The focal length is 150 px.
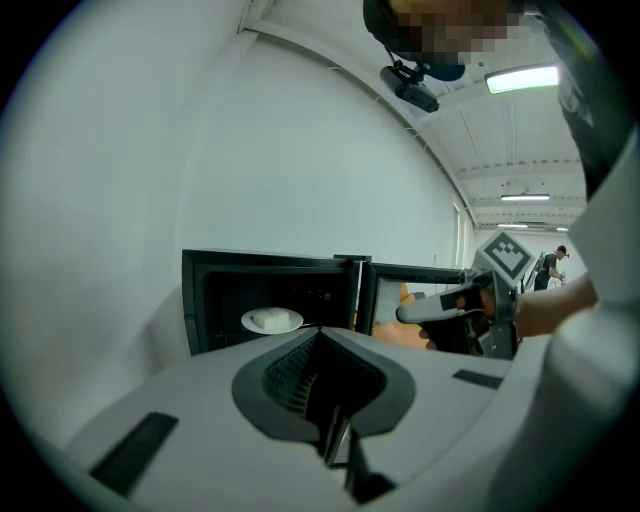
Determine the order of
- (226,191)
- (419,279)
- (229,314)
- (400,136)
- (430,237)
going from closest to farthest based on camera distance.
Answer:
1. (419,279)
2. (229,314)
3. (226,191)
4. (400,136)
5. (430,237)

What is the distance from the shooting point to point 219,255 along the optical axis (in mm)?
220

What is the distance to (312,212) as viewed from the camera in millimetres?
850

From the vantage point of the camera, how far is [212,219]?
0.584 metres

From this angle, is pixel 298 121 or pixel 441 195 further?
pixel 441 195

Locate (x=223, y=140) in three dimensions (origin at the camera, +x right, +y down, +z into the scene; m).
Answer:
(-0.475, -0.566, 0.558)

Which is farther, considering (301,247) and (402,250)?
(402,250)

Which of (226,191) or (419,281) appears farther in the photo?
(226,191)

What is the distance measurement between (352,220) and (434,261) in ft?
5.603

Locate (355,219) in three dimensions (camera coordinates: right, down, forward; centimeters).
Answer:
(24.5, -25.4, 102.6)

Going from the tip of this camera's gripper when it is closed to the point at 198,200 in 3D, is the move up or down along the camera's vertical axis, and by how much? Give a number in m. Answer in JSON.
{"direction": "up", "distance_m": 0.298}

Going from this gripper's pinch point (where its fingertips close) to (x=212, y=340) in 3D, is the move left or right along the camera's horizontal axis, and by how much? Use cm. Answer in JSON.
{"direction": "left", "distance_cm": 21.6}

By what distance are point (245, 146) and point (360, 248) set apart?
0.947m

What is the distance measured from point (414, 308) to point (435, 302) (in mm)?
27

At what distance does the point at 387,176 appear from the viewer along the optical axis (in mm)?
1194

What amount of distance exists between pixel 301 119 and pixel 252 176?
1.711 ft

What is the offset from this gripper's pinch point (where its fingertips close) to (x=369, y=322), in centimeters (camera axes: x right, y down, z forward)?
(10.8, 10.5, 22.2)

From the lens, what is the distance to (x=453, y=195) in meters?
2.396

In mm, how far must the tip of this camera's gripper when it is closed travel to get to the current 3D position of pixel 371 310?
261

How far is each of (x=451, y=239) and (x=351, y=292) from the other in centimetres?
318.8

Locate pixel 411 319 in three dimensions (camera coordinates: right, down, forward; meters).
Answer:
(0.116, 0.081, 0.167)

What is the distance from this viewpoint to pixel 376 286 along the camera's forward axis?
338mm

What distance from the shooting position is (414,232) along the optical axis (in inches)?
58.69

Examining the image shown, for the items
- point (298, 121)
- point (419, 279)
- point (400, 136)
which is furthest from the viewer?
point (400, 136)

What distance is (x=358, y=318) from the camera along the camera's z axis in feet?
1.130

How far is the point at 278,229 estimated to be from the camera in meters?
0.754

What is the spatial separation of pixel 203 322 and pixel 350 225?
94.9 centimetres
